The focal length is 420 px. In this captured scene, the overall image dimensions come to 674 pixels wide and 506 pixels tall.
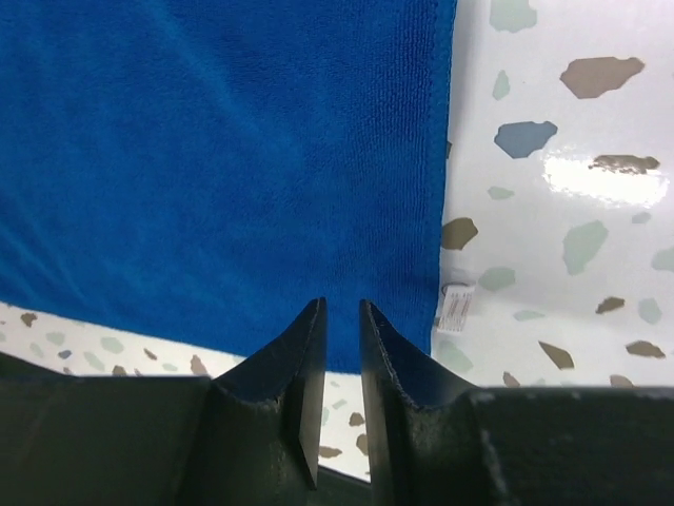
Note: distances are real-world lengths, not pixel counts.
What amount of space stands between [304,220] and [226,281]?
0.189 feet

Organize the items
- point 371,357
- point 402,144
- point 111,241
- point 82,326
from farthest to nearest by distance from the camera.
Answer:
point 82,326
point 111,241
point 402,144
point 371,357

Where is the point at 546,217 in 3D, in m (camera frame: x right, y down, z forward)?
(0.072, -0.015, 0.149)

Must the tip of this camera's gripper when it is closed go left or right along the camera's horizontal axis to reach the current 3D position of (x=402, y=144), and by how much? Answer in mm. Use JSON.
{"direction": "right", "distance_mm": 22}

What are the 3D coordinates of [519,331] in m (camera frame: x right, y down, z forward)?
(0.074, 0.030, 0.174)

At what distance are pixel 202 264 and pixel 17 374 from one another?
9.31 inches

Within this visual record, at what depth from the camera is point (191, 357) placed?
0.251m

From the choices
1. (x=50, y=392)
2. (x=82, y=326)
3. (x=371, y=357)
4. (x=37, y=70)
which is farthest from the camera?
(x=82, y=326)

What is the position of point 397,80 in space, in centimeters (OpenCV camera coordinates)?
(1.7, -5.9, 13.7)

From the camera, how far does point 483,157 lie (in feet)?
0.476

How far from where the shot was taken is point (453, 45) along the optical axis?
0.131 meters

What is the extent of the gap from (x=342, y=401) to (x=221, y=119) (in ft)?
0.513

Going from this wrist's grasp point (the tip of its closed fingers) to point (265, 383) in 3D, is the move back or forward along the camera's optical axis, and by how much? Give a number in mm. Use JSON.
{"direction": "back", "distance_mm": 74}

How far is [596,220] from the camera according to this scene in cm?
14.4

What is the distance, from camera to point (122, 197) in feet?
0.651

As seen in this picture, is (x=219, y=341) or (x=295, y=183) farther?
(x=219, y=341)

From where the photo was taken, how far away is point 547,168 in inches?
5.53

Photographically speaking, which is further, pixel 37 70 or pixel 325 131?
pixel 37 70

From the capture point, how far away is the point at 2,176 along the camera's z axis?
21.8 cm

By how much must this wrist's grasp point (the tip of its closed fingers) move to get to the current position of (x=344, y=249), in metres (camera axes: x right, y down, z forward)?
(0.001, -0.022, 0.025)

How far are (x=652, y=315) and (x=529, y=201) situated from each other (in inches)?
2.57

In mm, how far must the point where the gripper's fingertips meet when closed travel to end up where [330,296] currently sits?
40

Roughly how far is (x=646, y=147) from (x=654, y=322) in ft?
0.225

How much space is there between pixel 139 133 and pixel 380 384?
158mm

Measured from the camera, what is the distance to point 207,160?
0.569 ft

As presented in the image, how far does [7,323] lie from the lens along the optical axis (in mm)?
296

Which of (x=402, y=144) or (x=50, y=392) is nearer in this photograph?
(x=50, y=392)
